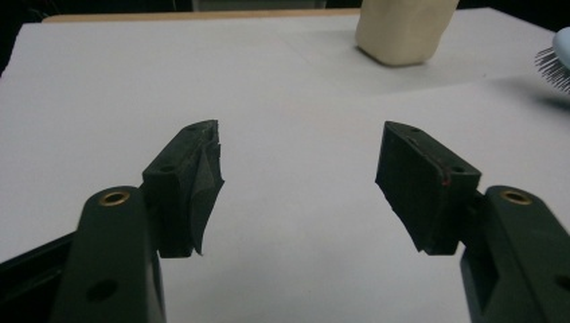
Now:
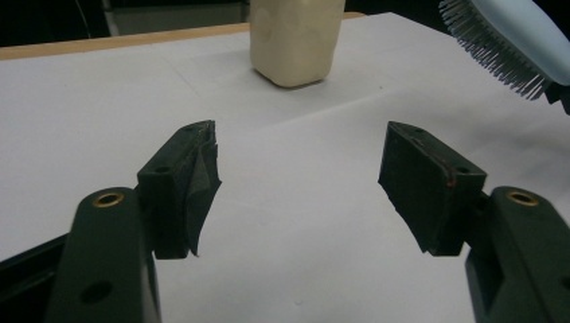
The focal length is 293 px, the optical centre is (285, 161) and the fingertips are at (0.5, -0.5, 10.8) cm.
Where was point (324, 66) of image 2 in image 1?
[430, 49]
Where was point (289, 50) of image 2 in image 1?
[403, 28]
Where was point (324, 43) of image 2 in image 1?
[436, 27]
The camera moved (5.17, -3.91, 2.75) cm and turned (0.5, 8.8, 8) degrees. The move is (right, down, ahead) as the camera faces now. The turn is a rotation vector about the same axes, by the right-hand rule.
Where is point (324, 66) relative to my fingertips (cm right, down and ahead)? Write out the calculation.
Match in image 1: (430, 49)
Lens distortion: small
With the camera's turn undone = (430, 49) rotated by (-0.5, -8.8, -8) degrees = (362, 43)
Parallax in x = 362 - 324 = 38 px
Pixels from centre = 362 - 285 = 77 px
Depth = (focal length · move right - pixels from centre · move ahead) / parallax = (293 · 5.17 - 77 · 2.75) / 38 = (1514.81 - 211.75) / 38 = 1303.06 / 38 = 34.3 cm
Right of the camera = (x - centre x) · depth / focal length = (324 - 285) · 34.3 / 293 = 4.6 cm
Down from the camera = (y - centre y) · depth / focal length = (66 - 161) · 34.3 / 293 = -11.1 cm
From the fingertips = (right, down, depth) - fingertips = (4.6, -11.1, 34.3) - (0.5, -0.5, 10.8) = (4.1, -10.6, 23.5) cm
Between the fingers? no
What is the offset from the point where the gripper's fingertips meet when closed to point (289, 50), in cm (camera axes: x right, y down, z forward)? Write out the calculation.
Match in image 1: (403, 28)
Lens distortion: small
With the camera's turn undone = (403, 28) rotated by (-0.5, -8.8, -8) degrees = (335, 25)
Parallax in x = 335 - 289 = 46 px
Pixels from centre = 335 - 285 = 50 px
Depth = (focal length · move right - pixels from centre · move ahead) / parallax = (293 · 5.17 - 50 · 2.75) / 46 = (1514.81 - 137.5) / 46 = 1377.31 / 46 = 29.9 cm
Right of the camera = (x - centre x) · depth / focal length = (289 - 285) · 29.9 / 293 = 0.4 cm
Down from the camera = (y - centre y) · depth / focal length = (50 - 161) · 29.9 / 293 = -11.3 cm
From the fingertips = (right, down, depth) - fingertips = (0.4, -11.3, 29.9) - (0.5, -0.5, 10.8) = (-0.1, -10.8, 19.1) cm
Between the fingers? no
